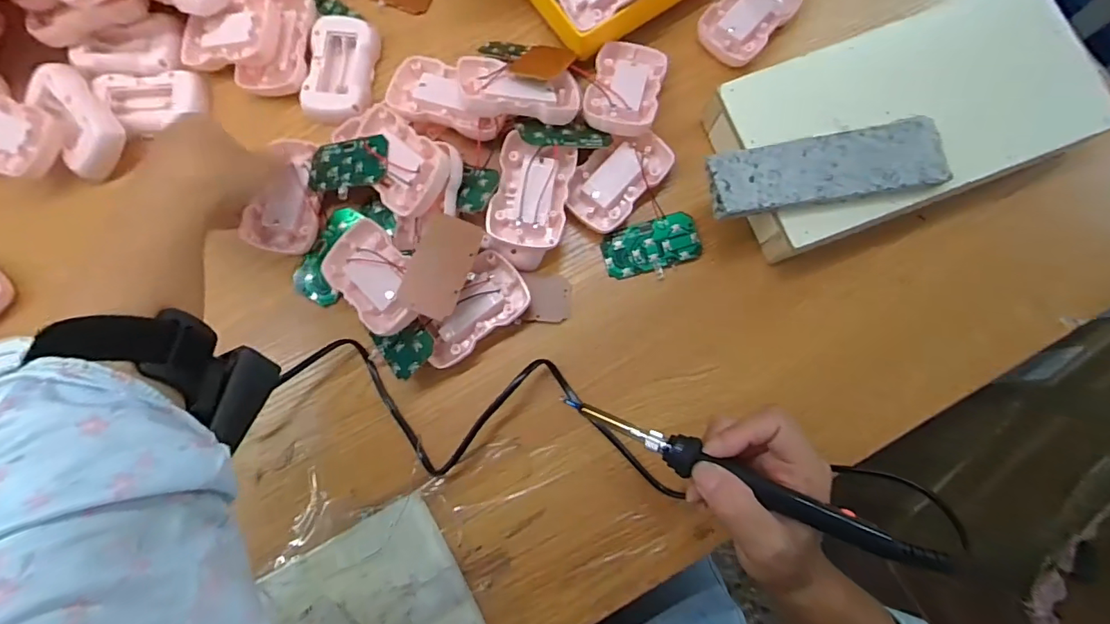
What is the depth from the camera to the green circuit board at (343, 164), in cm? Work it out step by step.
Edge pixels: (308, 174), (386, 159)
Physical size parallel to the image plane ≈ 5.9 cm
Size in the image = sqrt((386 - 308)^2 + (174 - 159)^2) = 79 px
Focal length ≈ 510 px
Depth = focal length * physical size / size in the image = 510 * 5.9 / 79 = 38.1 cm
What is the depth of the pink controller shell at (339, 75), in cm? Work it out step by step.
Edge pixels: (350, 16), (329, 123)
Physical size parallel to the image plane ≈ 8.8 cm
Size in the image = sqrt((350 - 329)^2 + (123 - 16)^2) = 109 px
Depth = focal length * physical size / size in the image = 510 * 8.8 / 109 = 41.2 cm
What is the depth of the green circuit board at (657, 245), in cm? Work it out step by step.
Edge pixels: (604, 261), (698, 233)
Physical size parallel to the image plane ≈ 7.7 cm
Size in the image = sqrt((698 - 604)^2 + (261 - 233)^2) = 98 px
Depth = focal length * physical size / size in the image = 510 * 7.7 / 98 = 40.1 cm
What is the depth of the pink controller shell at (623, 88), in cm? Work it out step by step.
Edge pixels: (635, 43), (613, 135)
Physical size parallel to the image plane ≈ 7.5 cm
Size in the image = sqrt((635 - 613)^2 + (135 - 43)^2) = 95 px
Depth = focal length * physical size / size in the image = 510 * 7.5 / 95 = 40.3 cm
